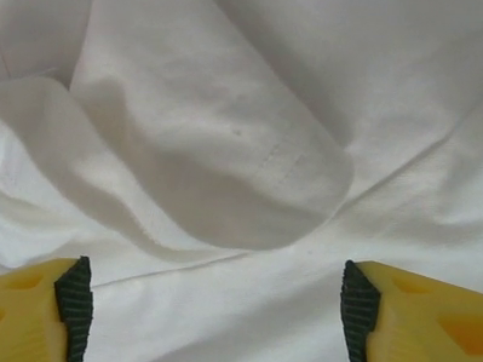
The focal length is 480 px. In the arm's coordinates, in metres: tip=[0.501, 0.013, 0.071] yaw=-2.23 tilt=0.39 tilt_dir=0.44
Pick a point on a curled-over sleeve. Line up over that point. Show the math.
Curled-over sleeve: pixel (213, 125)
Going straight down, the gripper lands at: (275, 183)
Error right in the picture ≈ -0.019 m
Error up in the picture ≈ 0.016 m
Picture right, in the arm's axes = (cos(yaw), sin(yaw)) = (cos(-2.23), sin(-2.23)) = (-0.612, -0.790)
Picture up, in the arm's axes = (-sin(yaw), cos(yaw)) = (0.790, -0.612)
Move = error right × picture right + error up × picture up = -0.019 × (-0.612, -0.790) + 0.016 × (0.790, -0.612) = (0.024, 0.005) m
Target = tip + move = (0.501, 0.013) + (0.024, 0.005) = (0.525, 0.018) m
Distance to move = √(0.024² + 0.005²) = 0.025 m
Already lined up (within 0.02 m)? 0.025 ≥ 0.02, so no
